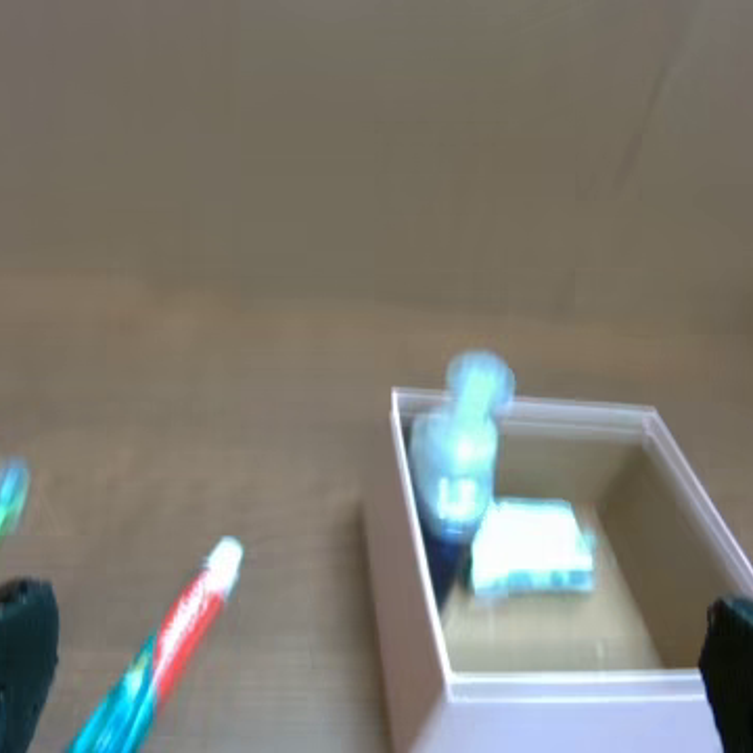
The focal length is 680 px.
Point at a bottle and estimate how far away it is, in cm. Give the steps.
Location: (454, 436)
Opposite edges: (413, 469), (492, 484)
Span in the image = √((492 − 413)² + (484 − 469)²) = 80 px
Physical span ≈ 4.3 cm
Distance from the camera = focal length × physical span ÷ span in the image = 680 × 4.3 ÷ 80 = 36.5 cm
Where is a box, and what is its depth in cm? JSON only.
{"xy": [567, 662], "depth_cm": 41.7}
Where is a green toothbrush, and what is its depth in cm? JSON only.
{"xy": [9, 482], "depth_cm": 44.1}
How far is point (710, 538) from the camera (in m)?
0.398
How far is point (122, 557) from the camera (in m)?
0.416
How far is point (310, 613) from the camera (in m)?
0.412
